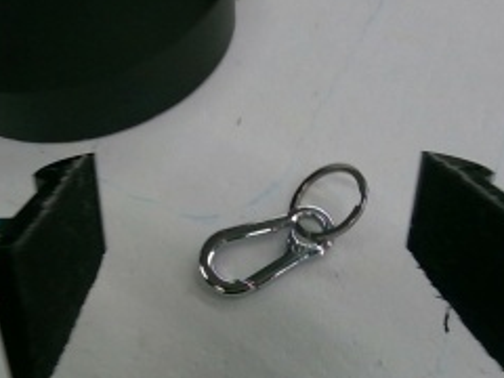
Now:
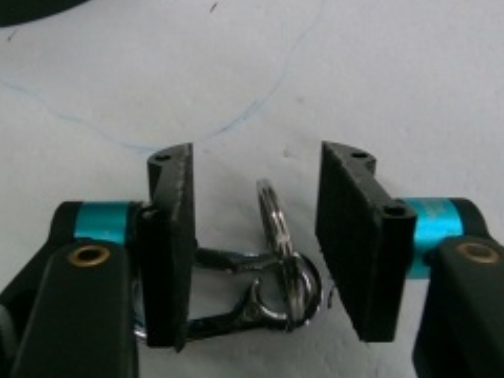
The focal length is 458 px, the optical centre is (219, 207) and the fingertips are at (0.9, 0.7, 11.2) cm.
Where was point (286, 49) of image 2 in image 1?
[292, 147]
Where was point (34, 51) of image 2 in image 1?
[113, 155]
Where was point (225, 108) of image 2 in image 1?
[253, 187]
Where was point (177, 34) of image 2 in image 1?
[215, 140]
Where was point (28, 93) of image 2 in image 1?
[110, 183]
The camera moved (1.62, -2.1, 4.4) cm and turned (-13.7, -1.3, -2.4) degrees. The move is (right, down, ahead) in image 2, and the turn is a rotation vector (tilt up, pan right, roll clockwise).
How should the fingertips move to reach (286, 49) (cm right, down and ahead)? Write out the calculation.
In image 1: (292, 147)
Lens distortion: small
With the camera's turn undone = (292, 147) rotated by (13.7, 1.3, 2.4) degrees = (313, 33)
Disparity in x = 313 − 286 = 27 px
Pixels from centre = 313 − 219 = 94 px
Depth = (focal length × move right − pixels from centre × move ahead) ÷ disparity = (458 × 1.62 − 94 × 4.4) ÷ 27 = (741.96 − 413.6) ÷ 27 = 328.36 ÷ 27 = 12.2 cm
Right of the camera = (x − centre x) × depth ÷ focal length = (286 − 219) × 12.2 ÷ 458 = 1.8 cm
Down from the camera = (y − centre y) × depth ÷ focal length = (49 − 207) × 12.2 ÷ 458 = -4.2 cm
From the fingertips = (right, down, depth) − fingertips = (1.8, -4.2, 12.2) − (0.9, 0.7, 11.2) = (0.9, -4.9, 1.0) cm
Is that point where the fingertips would close? no
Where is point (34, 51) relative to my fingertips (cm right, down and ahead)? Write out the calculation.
In image 1: (113, 155)
Lens distortion: small
With the camera's turn undone = (113, 155) rotated by (13.7, 1.3, 2.4) degrees = (123, 35)
Disparity in x = 123 − 34 = 89 px
Pixels from centre = 123 − 219 = -96 px
Depth = (focal length × move right − pixels from centre × move ahead) ÷ disparity = (458 × 1.62 − (-96) × 4.4) ÷ 89 = (741.96 − (-422.4)) ÷ 89 = 1164.36 ÷ 89 = 13.1 cm
Right of the camera = (x − centre x) × depth ÷ focal length = (34 − 219) × 13.1 ÷ 458 = -5.3 cm
Down from the camera = (y − centre y) × depth ÷ focal length = (51 − 207) × 13.1 ÷ 458 = -4.5 cm
From the fingertips = (right, down, depth) − fingertips = (-5.3, -4.5, 13.1) − (0.9, 0.7, 11.2) = (-6.2, -5.2, 1.9) cm
Is that point where the fingertips would close? no
